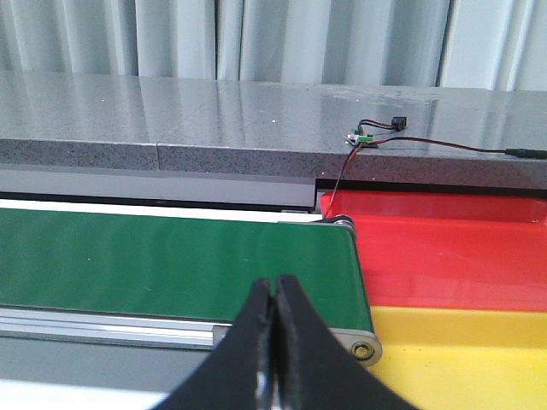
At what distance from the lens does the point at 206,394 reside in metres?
0.064

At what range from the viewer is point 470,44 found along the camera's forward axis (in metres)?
1.037

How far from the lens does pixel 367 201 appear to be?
58.9 centimetres

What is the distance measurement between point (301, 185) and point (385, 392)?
1.742 feet

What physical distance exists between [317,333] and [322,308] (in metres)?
0.231

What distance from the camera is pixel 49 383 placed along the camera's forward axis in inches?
12.81

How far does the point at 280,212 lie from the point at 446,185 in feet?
0.764

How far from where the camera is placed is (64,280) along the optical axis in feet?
1.083

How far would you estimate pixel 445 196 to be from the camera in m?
0.581

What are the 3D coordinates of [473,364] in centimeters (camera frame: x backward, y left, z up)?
(-34.8, -16.6, -13.9)

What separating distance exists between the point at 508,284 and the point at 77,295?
421mm

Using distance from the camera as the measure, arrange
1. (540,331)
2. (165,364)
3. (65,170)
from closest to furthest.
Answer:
(165,364)
(540,331)
(65,170)

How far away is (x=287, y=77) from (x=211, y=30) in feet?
0.735

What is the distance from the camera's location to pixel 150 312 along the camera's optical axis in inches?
11.75

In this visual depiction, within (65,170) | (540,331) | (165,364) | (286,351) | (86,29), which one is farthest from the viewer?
(86,29)

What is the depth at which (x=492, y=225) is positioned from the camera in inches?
22.66

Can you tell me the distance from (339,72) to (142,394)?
97.0 centimetres

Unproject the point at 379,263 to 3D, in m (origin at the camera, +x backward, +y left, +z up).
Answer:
(-0.485, -0.126, -0.079)

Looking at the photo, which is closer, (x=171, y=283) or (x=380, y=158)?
(x=171, y=283)

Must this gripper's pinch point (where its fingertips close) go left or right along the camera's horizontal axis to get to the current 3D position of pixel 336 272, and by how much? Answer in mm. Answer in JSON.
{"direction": "right", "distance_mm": 51}

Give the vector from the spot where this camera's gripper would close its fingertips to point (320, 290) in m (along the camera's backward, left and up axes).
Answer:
(-0.208, -0.035, -0.042)

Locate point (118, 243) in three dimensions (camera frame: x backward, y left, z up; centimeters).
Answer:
(-38.1, 13.7, -4.4)

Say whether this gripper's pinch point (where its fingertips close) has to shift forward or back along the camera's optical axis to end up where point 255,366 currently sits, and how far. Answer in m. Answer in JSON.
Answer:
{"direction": "back", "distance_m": 0.045}

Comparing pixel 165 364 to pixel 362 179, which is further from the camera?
pixel 362 179

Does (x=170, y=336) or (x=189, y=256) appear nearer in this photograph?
(x=170, y=336)

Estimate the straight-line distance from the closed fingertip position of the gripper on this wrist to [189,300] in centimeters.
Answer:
21.0

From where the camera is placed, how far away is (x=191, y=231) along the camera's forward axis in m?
0.405
